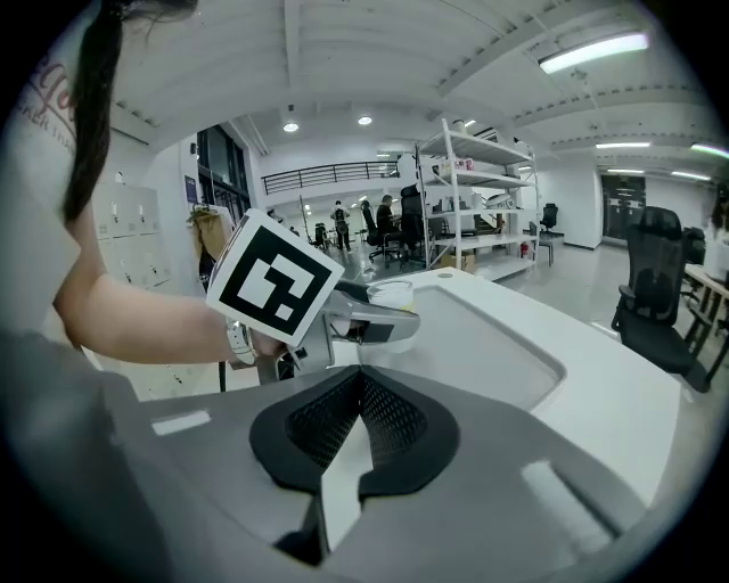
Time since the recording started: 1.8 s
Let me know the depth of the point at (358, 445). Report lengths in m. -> 0.15 meters.
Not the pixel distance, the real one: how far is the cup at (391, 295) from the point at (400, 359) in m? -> 0.11 meters.
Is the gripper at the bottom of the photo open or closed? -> Closed, with its tips together.
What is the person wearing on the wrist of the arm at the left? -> There is a light-colored watch or band on the person's wrist.
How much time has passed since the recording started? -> 1.8 seconds have passed since the recording started.
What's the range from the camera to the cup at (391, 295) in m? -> 0.20 meters.
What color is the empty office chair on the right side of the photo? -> The office chair on the right is black.
